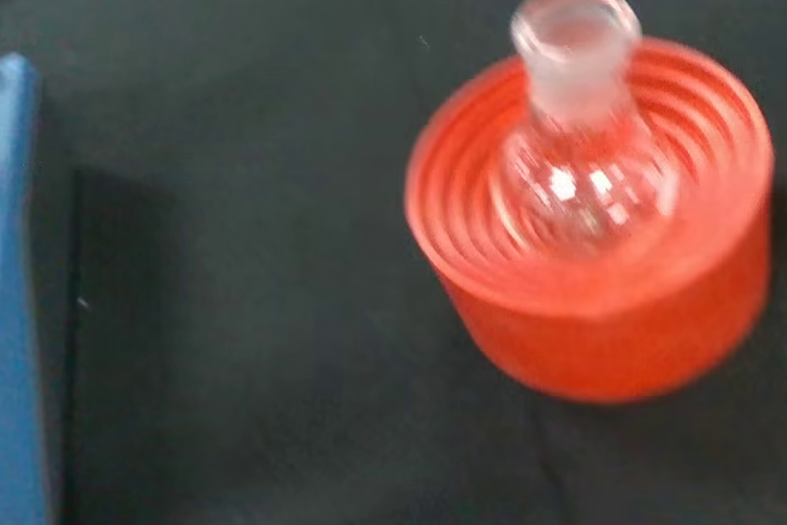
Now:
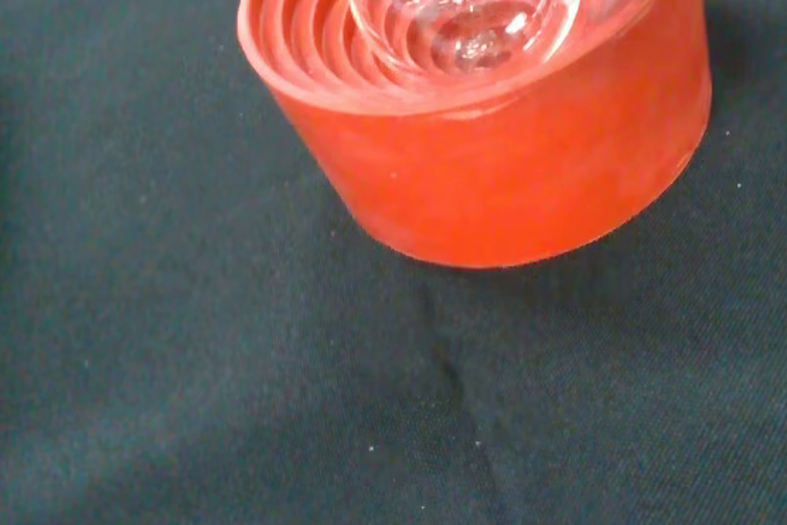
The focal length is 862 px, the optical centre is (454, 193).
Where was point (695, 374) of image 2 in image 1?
[752, 509]
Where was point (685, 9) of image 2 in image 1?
[757, 227]
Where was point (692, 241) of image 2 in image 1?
[752, 395]
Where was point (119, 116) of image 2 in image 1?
[271, 224]
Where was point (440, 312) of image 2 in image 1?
[549, 434]
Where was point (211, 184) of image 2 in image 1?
[354, 297]
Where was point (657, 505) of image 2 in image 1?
out of view
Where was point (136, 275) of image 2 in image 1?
[297, 373]
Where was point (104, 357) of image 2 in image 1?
[276, 442]
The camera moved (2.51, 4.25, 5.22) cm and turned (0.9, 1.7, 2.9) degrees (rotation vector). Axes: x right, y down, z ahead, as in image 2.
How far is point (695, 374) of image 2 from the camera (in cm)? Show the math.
In image 1: (752, 509)
Lens distortion: small
Corrected for the turn = (752, 509) rotated by (-0.9, -1.7, -2.9) degrees = (741, 506)
Parallax in y = 506 - 374 = 132 px
Pixels from centre = 506 - 193 = 313 px
Depth = (focal length * move down - pixels from centre * move ahead) / parallax = (862 * 4.25 - 313 * 5.22) / 132 = (3663.5 - 1633.86) / 132 = 2029.64 / 132 = 15.4 cm
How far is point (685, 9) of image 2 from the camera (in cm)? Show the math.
In image 1: (757, 227)
Lens distortion: small
Corrected for the turn = (757, 227) rotated by (-0.9, -1.7, -2.9) degrees = (730, 226)
Parallax in y = 226 - 9 = 217 px
Pixels from centre = 226 - 193 = 33 px
Depth = (focal length * move down - pixels from centre * move ahead) / parallax = (862 * 4.25 - 33 * 5.22) / 217 = (3663.5 - 172.26) / 217 = 3491.24 / 217 = 16.1 cm
